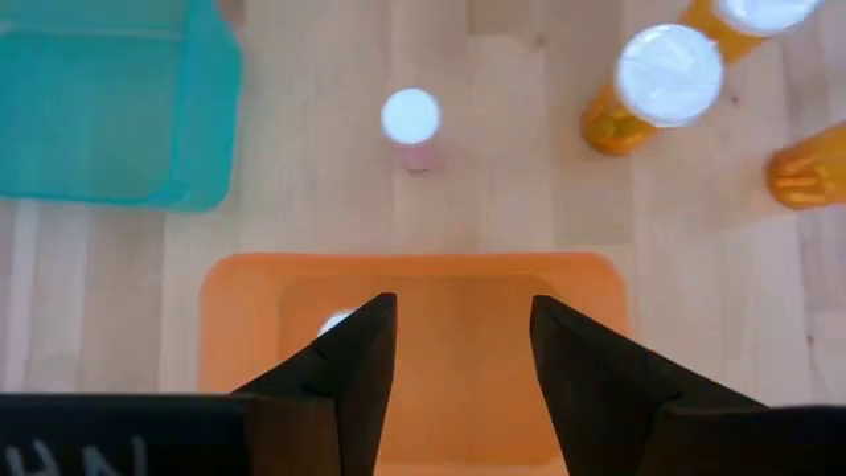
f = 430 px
Input: If the bottle near x=807, y=171 were slid straight toward the round white cap near x=413, y=110, would it move left or right across the image? Answer in JSON.
Output: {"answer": "left"}
Input: Suppose a sheet of paper hides the photo's left half. Would most of the bottle near x=807, y=171 be hidden? Answer in JSON.
Output: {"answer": "no"}
